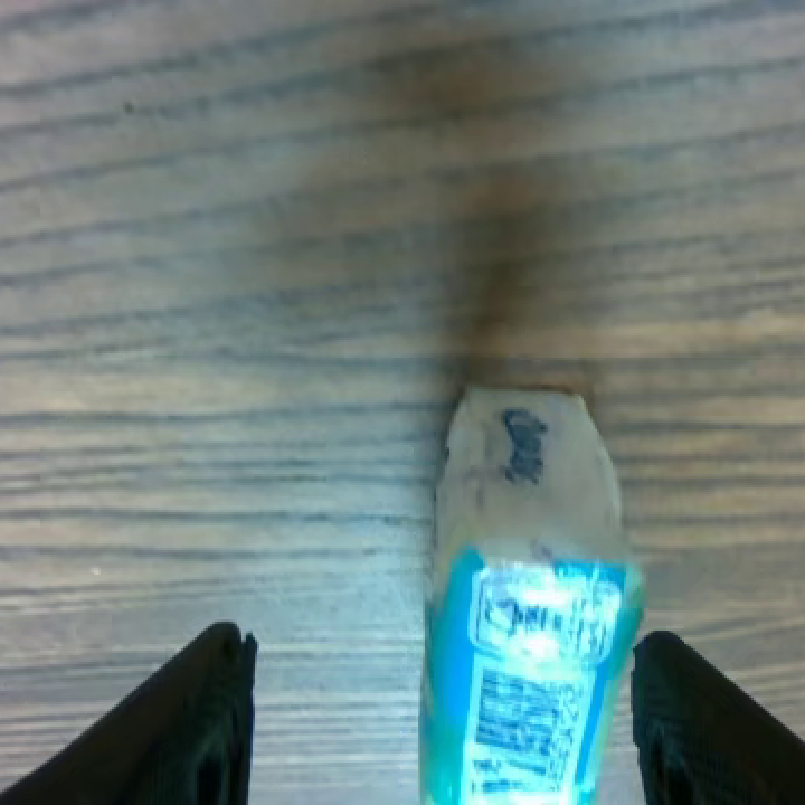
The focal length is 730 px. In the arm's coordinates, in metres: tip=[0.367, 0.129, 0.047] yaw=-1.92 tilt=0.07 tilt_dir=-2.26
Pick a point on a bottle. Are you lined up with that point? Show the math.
Bottle: pixel (537, 580)
Spot straight below the gripper: (461, 665)
Gap right in the image ≈ 0.009 m
Gap up in the image ≈ 0.017 m
Image right, in the arm's axes = (cos(yaw), sin(yaw)) = (cos(-1.92), sin(-1.92)) = (-0.342, -0.940)
Image up, in the arm's axes = (-sin(yaw), cos(yaw)) = (0.940, -0.342)
Move = gap right × image right + gap up × image up = 0.009 × (-0.342, -0.940) + 0.017 × (0.940, -0.342) = (0.013, -0.014) m
New position = tip + move = (0.367, 0.129) + (0.013, -0.014) = (0.380, 0.115) m
Length of the move = √(0.013² + (-0.014)²) = 0.019 m
Lined up (within 0.02 m)? 0.019 < 0.02, so yes
